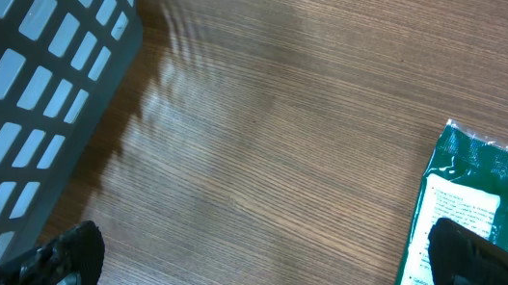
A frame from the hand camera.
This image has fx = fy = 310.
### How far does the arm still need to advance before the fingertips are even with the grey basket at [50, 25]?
0.118 metres.

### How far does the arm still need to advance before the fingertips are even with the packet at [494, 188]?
0.120 metres.

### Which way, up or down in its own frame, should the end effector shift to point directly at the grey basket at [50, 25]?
Up.

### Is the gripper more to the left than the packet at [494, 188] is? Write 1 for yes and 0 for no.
1

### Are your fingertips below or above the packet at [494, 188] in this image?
Below.

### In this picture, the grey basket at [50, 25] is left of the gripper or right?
Left.

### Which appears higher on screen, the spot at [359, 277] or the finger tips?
The finger tips.

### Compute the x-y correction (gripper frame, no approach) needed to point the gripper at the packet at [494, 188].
Right: 0.172 metres, down: 0.072 metres.

